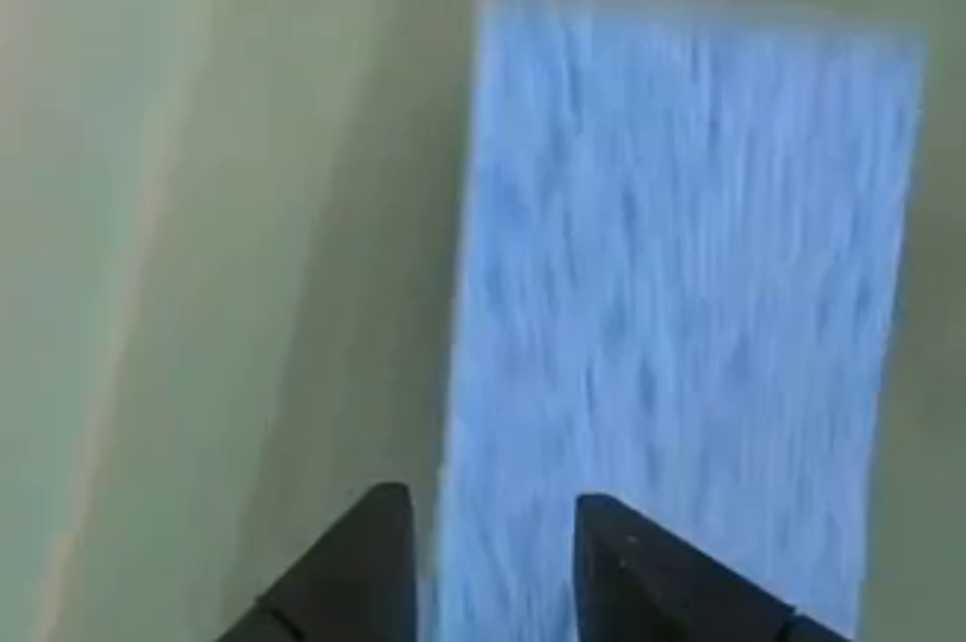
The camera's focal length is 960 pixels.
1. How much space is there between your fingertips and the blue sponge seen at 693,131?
2.1 in
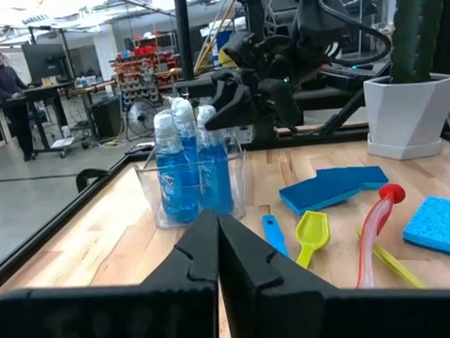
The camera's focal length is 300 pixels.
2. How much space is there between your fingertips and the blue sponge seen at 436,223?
13.2 in
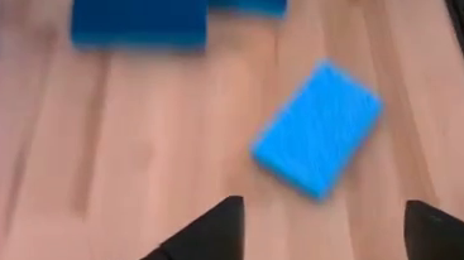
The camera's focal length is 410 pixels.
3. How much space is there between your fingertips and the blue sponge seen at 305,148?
7.4 in
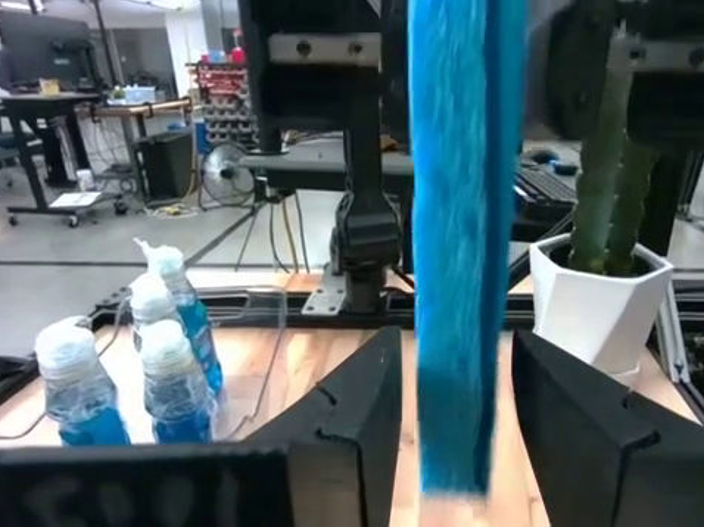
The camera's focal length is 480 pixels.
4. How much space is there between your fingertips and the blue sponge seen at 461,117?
2.1 in
